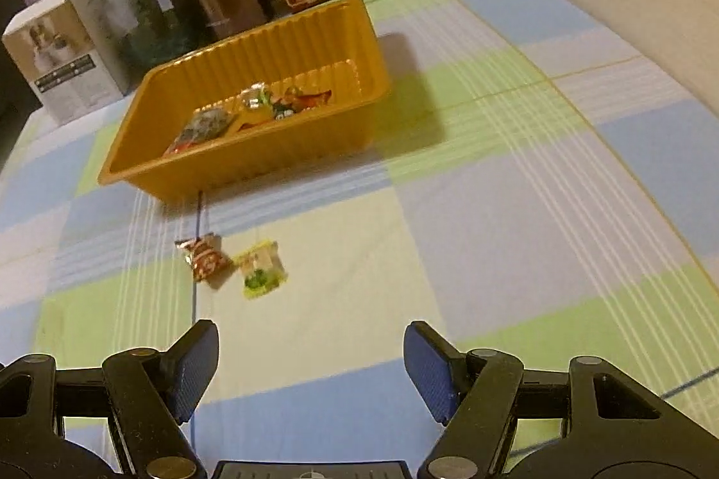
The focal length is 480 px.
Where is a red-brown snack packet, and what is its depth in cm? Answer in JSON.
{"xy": [204, 258], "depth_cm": 36.5}
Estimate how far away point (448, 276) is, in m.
0.300
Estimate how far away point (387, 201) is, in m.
0.363
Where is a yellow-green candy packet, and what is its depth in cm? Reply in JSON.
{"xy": [260, 269], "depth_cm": 34.1}
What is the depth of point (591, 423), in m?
0.061
